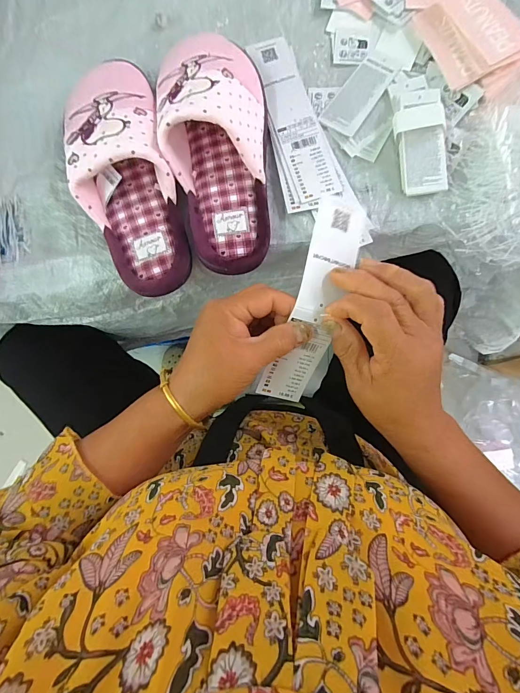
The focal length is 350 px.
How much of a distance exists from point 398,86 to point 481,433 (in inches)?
30.40

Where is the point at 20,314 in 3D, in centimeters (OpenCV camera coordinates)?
(-28.1, -3.8, 41.2)

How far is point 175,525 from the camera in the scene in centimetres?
21.3

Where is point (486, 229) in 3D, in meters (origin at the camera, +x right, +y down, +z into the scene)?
(0.217, -0.112, 0.335)

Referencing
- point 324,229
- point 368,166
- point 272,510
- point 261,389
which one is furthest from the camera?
point 368,166

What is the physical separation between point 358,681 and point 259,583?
0.058 metres

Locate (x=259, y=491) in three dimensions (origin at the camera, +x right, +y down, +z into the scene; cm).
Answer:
(0.0, 10.0, 24.2)

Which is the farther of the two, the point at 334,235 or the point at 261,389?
the point at 261,389

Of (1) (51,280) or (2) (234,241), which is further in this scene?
(1) (51,280)

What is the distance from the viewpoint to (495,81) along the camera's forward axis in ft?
1.122

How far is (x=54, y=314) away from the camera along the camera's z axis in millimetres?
418

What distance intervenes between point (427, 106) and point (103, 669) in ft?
1.537

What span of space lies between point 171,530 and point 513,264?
0.369 m

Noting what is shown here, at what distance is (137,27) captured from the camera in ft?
1.291

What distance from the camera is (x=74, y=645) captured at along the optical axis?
15.6 cm

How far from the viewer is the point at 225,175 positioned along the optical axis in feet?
1.138

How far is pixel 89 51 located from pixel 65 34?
0.114 ft

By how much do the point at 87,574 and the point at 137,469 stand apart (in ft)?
0.338

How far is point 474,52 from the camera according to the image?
13.12 inches

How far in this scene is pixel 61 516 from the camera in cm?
26.6

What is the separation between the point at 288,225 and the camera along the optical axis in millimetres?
364

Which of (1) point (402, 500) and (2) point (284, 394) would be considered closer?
(1) point (402, 500)

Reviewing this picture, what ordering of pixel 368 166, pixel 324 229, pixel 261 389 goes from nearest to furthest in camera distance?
pixel 324 229
pixel 261 389
pixel 368 166
